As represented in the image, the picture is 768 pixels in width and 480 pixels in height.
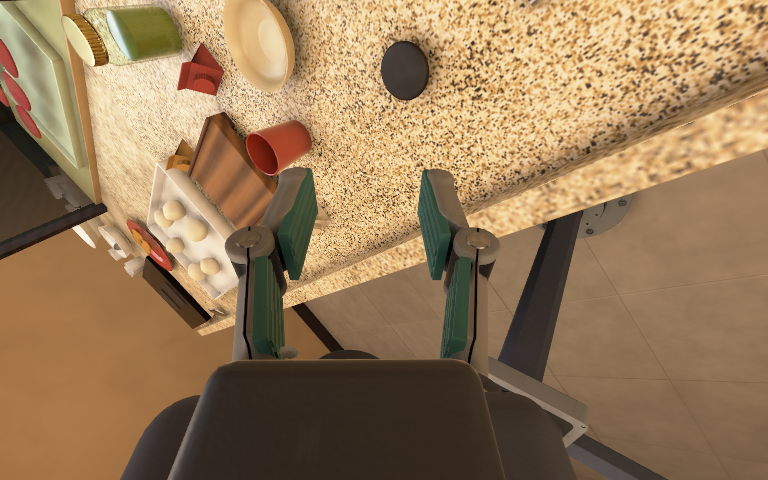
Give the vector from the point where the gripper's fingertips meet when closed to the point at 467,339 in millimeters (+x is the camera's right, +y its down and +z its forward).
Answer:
(28, 38, -57)

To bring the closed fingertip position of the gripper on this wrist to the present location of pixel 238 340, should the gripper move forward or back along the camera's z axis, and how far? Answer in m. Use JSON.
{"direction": "back", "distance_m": 0.052}

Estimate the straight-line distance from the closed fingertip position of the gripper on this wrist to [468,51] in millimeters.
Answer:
254

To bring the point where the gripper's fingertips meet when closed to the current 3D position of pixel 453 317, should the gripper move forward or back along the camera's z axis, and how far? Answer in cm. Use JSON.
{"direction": "back", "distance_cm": 5.2}

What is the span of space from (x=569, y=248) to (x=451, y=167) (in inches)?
29.12

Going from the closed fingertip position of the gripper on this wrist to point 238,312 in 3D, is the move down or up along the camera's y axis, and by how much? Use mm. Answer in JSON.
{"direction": "down", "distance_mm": 34}

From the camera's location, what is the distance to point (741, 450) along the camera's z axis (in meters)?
1.45

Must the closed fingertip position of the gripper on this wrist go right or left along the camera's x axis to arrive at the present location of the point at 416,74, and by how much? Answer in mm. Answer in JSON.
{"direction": "right", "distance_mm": 40}

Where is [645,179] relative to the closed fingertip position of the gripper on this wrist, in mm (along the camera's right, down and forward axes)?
(223, -37, 125)

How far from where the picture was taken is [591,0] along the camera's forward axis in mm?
240

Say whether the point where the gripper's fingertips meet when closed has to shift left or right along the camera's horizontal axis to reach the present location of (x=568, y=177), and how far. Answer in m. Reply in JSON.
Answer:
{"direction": "right", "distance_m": 0.178}

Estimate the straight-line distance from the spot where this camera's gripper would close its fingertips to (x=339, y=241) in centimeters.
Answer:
46.7

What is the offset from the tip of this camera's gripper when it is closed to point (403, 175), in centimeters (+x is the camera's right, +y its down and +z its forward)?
(3.4, -7.4, 29.3)

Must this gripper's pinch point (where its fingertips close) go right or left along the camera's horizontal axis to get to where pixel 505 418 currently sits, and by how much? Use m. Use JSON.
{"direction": "right", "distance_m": 0.027}

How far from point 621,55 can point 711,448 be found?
2226 mm

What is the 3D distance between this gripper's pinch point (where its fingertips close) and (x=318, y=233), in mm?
498

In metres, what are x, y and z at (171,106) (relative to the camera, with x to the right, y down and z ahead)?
(-0.436, -0.274, 0.646)

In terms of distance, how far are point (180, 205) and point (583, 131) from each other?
95.6cm

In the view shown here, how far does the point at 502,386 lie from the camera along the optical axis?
47.5 cm

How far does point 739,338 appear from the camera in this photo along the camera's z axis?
1187 millimetres
